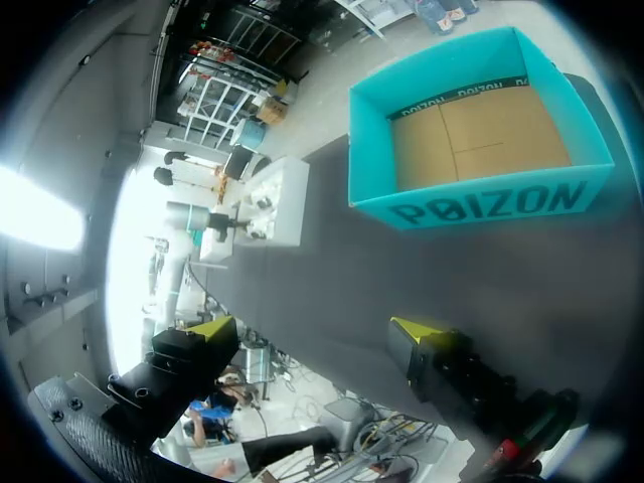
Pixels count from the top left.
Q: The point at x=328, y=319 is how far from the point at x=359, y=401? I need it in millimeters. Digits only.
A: 973
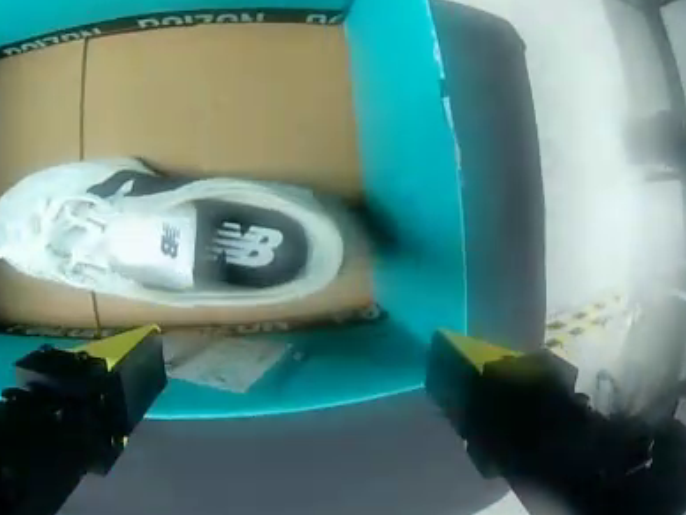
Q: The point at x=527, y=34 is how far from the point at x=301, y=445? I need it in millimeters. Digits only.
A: 1658
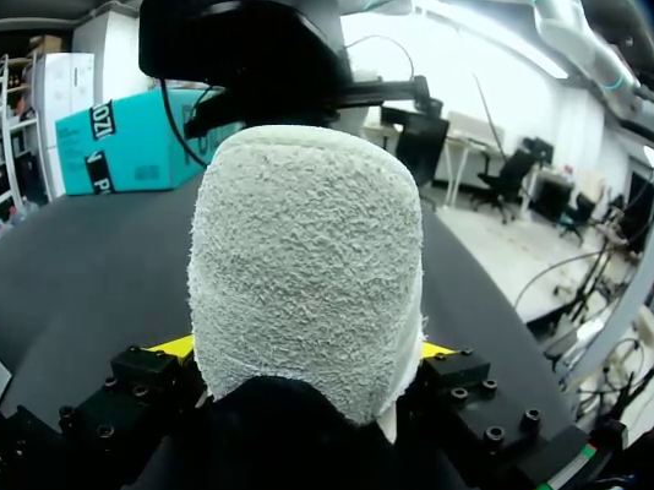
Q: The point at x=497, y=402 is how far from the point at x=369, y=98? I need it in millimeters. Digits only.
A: 134
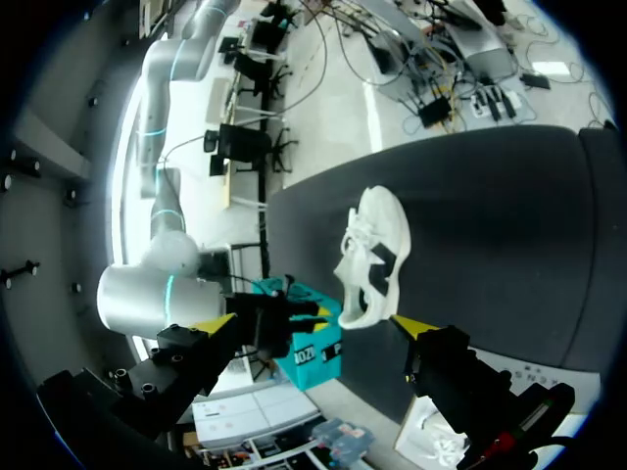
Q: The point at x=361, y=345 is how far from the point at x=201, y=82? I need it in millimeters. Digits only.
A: 4248
